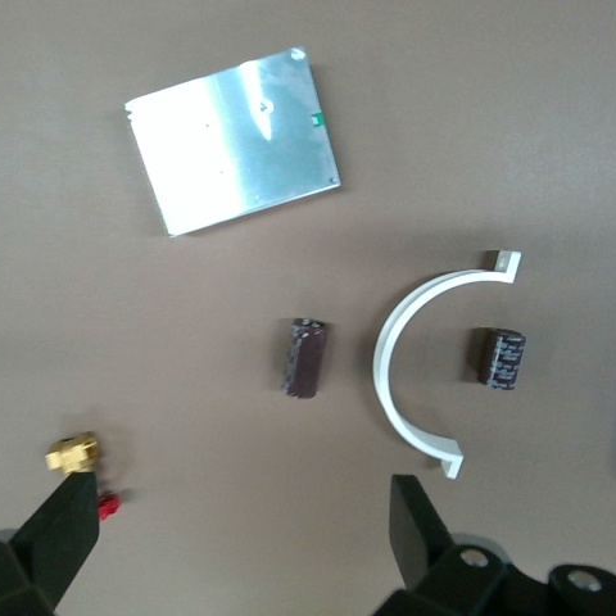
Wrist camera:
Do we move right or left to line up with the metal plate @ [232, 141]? Going by the photo, left.
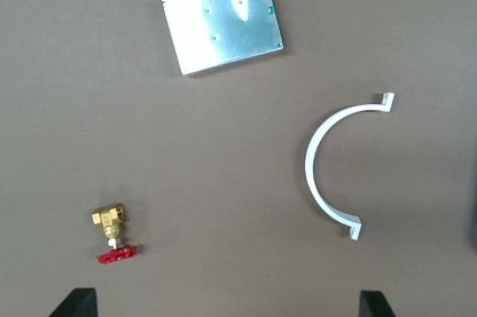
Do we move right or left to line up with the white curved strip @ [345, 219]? Going by the photo, right.
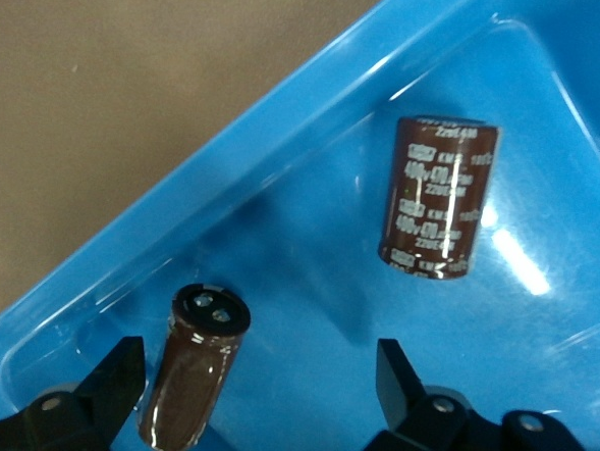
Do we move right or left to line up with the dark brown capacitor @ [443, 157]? Going by the photo, right.
